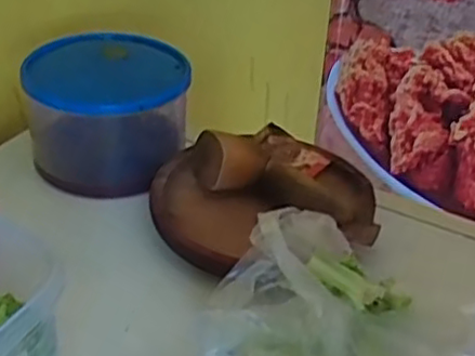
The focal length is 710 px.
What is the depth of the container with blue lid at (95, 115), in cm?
66.4
